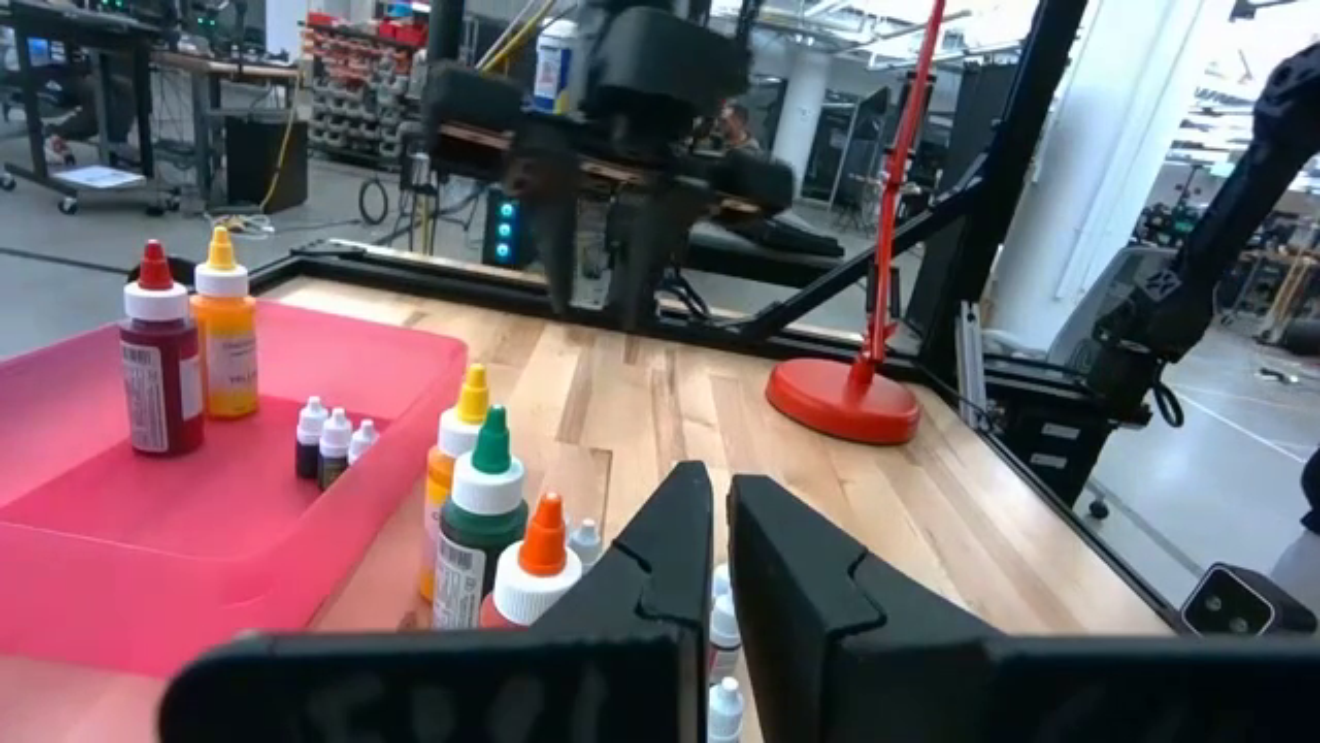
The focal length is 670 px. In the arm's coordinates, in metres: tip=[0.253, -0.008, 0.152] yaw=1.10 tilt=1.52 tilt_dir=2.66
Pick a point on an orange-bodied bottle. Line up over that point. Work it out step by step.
Orange-bodied bottle: at (460, 413)
Going straight down, the gripper lands: below the image
Error right in the image ≈ -0.085 m
Error up in the image ≈ 0.169 m
Image right, in the arm's axes = (cos(yaw), sin(yaw)) = (cos(1.10), sin(1.10)) = (0.454, 0.891)
Image up, in the arm's axes = (-sin(yaw), cos(yaw)) = (-0.891, 0.454)
Move = error right · image right + error up · image up = -0.085 · (0.454, 0.891) + 0.169 · (-0.891, 0.454) = (-0.189, 0.001) m
Goal = tip + move = (0.253, -0.008) + (-0.189, 0.001) = (0.064, -0.007) m
Distance to move = √((-0.189)² + 0.001²) = 0.189 m
Already lined up (within 0.02 m)? 0.189 ≥ 0.02, so no
